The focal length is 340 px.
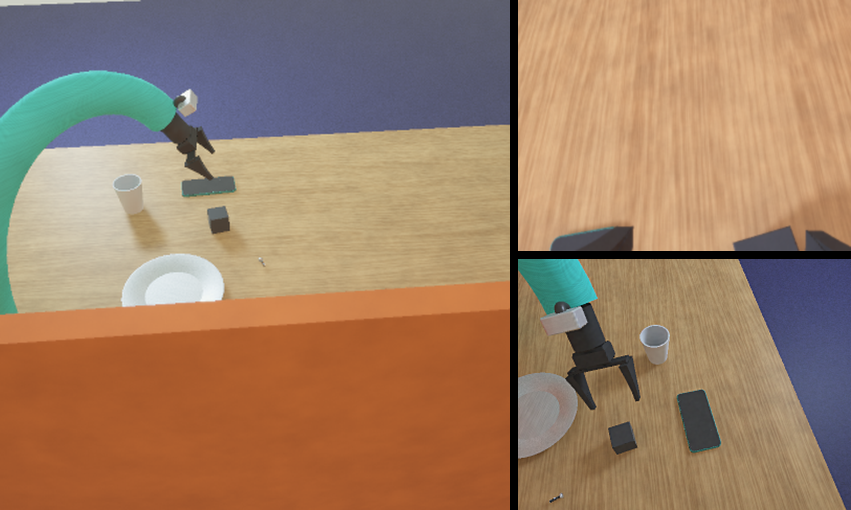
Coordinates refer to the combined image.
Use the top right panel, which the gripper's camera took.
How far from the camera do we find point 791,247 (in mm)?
269

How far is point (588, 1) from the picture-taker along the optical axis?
559mm

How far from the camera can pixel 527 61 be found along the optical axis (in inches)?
20.71

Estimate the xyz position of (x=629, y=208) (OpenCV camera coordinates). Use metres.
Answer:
(-0.057, 0.087, 0.373)

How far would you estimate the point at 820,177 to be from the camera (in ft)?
1.096

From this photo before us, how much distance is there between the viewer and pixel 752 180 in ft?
1.153

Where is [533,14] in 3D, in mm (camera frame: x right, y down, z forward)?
(-252, -187, 579)

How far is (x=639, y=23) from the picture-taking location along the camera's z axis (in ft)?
1.653

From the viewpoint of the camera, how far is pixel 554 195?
1.328ft

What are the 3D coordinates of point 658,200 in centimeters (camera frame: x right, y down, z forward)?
(-2.6, 7.8, 36.9)

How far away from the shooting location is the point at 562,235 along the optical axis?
1.245 feet

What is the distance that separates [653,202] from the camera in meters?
0.369
